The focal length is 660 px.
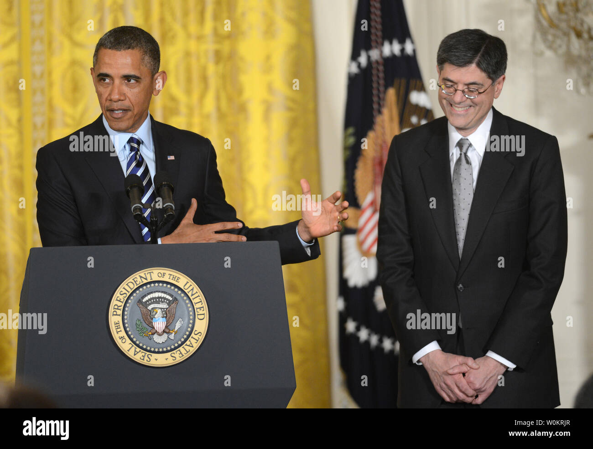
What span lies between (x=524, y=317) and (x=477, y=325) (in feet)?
0.53

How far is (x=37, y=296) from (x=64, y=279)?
0.08 metres

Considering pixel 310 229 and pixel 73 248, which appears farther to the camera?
pixel 310 229

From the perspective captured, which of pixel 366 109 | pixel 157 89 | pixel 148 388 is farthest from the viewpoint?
pixel 366 109

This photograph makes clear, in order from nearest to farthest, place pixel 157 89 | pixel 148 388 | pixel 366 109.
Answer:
1. pixel 148 388
2. pixel 157 89
3. pixel 366 109

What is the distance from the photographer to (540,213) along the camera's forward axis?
2344 mm

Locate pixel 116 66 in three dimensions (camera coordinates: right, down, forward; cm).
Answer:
(-69, -60, 253)

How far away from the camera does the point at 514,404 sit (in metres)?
2.26

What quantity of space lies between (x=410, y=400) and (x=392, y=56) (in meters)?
2.29

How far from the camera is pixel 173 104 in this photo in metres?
4.07

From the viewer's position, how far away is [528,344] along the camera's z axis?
2266mm

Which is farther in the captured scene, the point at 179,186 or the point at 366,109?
the point at 366,109

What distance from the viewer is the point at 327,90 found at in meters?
4.11

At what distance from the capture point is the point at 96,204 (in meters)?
2.39

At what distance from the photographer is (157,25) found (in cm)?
405

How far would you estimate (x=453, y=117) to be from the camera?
2457 mm

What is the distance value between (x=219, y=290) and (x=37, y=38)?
2943 millimetres

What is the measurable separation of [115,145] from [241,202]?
1.60 metres

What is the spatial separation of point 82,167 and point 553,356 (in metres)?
1.83

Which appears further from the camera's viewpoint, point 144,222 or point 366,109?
point 366,109

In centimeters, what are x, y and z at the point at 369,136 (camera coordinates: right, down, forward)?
(43, -52, 393)

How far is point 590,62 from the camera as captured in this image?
4105 millimetres

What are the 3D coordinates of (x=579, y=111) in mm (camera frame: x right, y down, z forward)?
(1758, -700, 4117)
